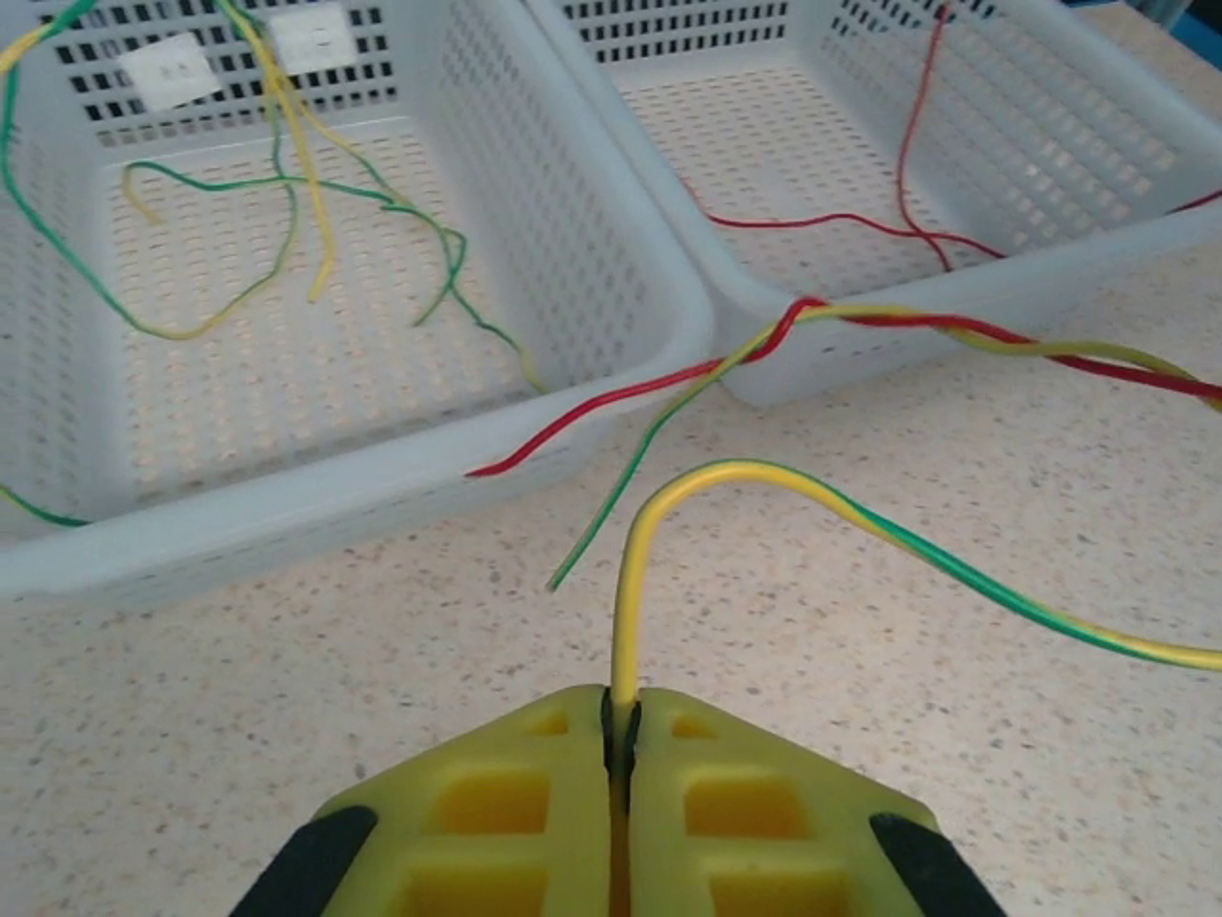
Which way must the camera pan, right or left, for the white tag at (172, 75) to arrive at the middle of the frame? left
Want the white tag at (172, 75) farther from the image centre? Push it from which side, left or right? right
